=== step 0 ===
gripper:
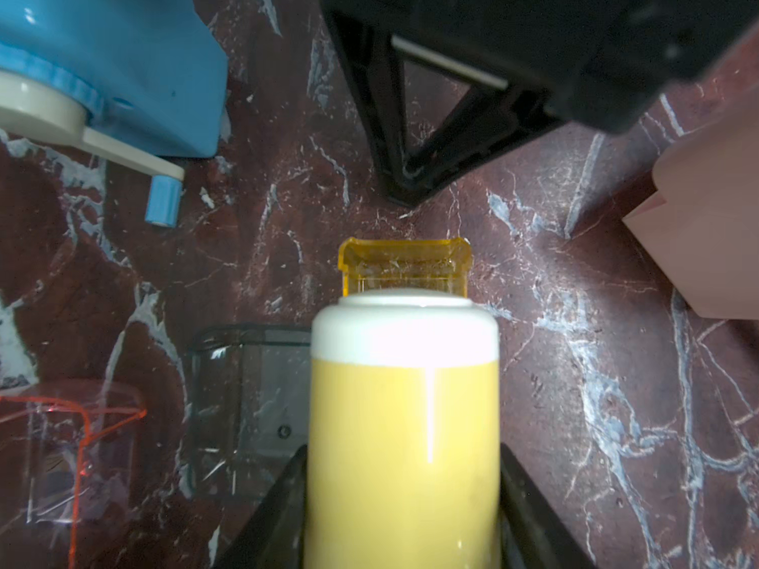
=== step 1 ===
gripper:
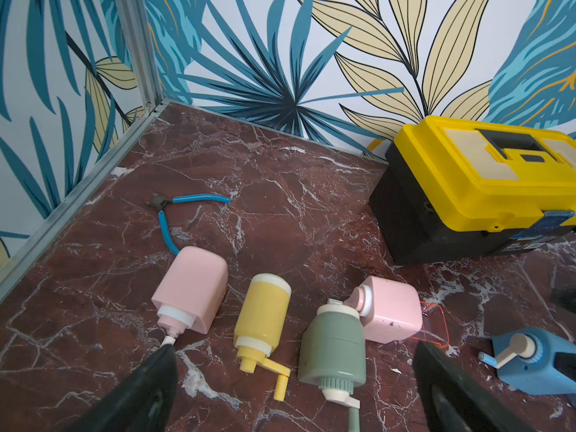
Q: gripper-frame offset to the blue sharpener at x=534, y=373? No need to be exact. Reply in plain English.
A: 30 cm right, 21 cm down and 12 cm forward, relative to the hand.
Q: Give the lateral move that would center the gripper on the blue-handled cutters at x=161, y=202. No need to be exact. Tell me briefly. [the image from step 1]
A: Should be 21 cm left.
